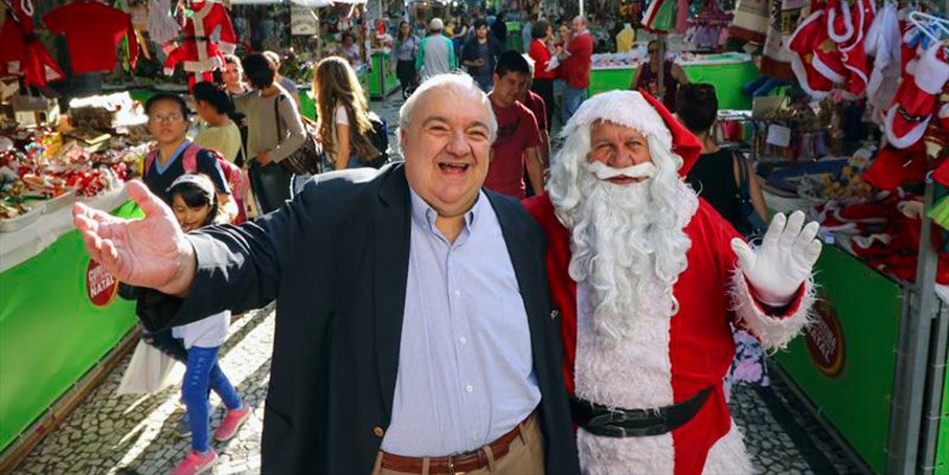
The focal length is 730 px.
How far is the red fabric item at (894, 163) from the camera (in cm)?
329.1
